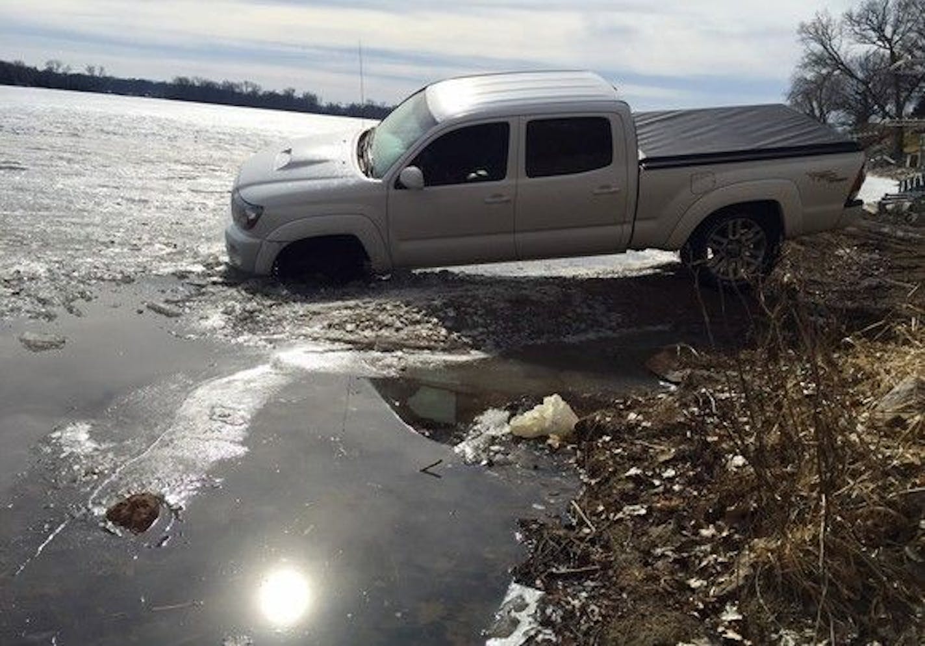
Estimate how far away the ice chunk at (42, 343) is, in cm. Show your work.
Endpoints: (19, 338), (65, 343)
True size ≈ 36.1 cm
Size in the image = √((65 − 19)² + (343 − 338)²) = 46 px
Focal length ≈ 870 px
Distance from the camera = focal length × true size ÷ size in the image = 870 × 36.1 ÷ 46 = 682.8 cm
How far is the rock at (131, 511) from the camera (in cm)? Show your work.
Endpoints: (105, 513), (159, 513)
True size ≈ 26.9 cm
Size in the image = 159 − 105 = 54 px
Distance from the camera = focal length × true size ÷ size in the image = 870 × 26.9 ÷ 54 = 433.4 cm
